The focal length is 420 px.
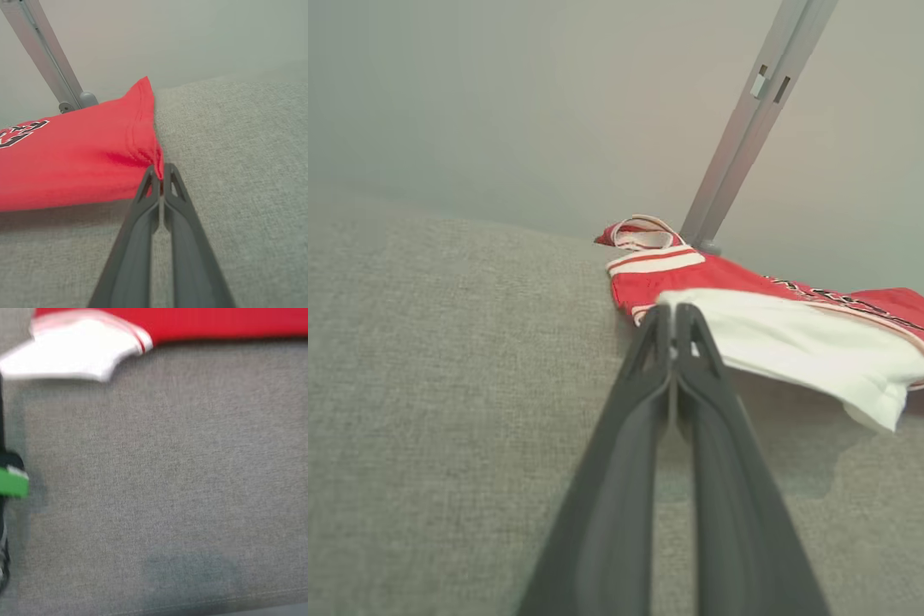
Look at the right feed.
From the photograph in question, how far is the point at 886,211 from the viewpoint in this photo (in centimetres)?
67.0

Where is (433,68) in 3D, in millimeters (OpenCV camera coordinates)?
(-202, -267, 469)

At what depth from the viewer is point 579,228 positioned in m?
0.618

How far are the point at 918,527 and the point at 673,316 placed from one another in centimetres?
18.4

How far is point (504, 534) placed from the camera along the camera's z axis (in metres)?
0.137

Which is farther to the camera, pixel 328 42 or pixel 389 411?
pixel 328 42

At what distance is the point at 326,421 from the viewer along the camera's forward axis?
0.492 ft

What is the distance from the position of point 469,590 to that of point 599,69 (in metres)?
0.512

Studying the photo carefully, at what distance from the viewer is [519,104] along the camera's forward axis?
50.3 centimetres

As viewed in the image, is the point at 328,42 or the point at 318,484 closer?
the point at 318,484

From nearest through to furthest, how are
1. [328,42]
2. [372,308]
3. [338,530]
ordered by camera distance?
[338,530] < [372,308] < [328,42]

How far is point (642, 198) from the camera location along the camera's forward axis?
59.7 cm

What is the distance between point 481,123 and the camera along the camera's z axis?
0.512 meters

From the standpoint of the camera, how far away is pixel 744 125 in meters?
0.551

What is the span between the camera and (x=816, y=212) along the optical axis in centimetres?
65.9

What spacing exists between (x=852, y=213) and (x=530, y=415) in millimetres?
691

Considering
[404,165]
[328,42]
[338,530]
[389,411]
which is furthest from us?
[404,165]

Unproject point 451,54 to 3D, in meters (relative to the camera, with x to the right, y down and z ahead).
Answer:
(-0.180, -0.279, 0.462)

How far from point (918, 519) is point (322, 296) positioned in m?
0.292

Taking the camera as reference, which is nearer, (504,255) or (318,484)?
(318,484)

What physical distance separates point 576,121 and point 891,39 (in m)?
0.431

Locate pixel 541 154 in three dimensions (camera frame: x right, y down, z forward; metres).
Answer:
(-0.094, -0.198, 0.544)

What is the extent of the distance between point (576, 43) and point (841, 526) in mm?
512
